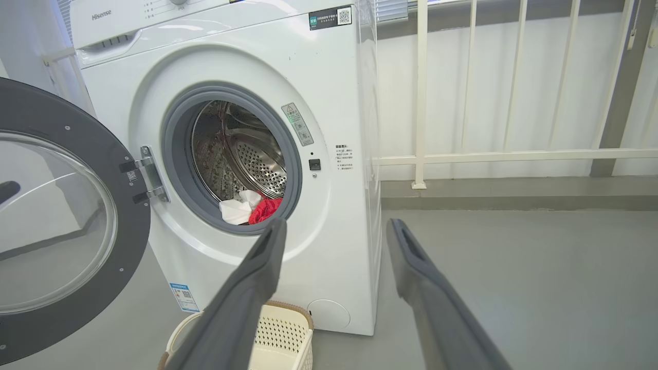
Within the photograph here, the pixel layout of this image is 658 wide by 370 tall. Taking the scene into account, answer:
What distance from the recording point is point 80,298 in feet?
1.414

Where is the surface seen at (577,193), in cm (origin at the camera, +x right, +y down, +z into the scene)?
(101.5, 4.9, 99.6)

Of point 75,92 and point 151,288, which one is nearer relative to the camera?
point 151,288

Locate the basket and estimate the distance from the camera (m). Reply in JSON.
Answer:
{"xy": [287, 329], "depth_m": 0.561}

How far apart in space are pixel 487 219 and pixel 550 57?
0.690m

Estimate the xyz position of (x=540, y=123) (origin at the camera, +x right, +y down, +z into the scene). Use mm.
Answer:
(904, -252, 1056)

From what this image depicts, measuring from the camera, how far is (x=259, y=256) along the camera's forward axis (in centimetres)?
7.6

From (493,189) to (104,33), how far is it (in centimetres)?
137.5

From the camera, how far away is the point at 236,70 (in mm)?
439

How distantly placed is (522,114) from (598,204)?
18.76 inches

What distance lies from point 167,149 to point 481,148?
1.201 meters

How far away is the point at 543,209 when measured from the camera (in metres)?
1.041

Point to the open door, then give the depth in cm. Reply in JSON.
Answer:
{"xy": [76, 134], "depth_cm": 42.9}

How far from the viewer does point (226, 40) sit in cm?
41.3

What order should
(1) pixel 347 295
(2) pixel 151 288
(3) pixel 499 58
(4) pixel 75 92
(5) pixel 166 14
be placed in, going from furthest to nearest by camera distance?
(4) pixel 75 92
(3) pixel 499 58
(2) pixel 151 288
(1) pixel 347 295
(5) pixel 166 14

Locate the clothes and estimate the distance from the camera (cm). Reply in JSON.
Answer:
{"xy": [251, 208], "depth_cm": 59.5}

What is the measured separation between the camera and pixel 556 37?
0.937 metres

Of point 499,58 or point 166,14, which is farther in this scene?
point 499,58

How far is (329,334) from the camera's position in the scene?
614 mm

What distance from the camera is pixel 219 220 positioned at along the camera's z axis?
0.582 meters
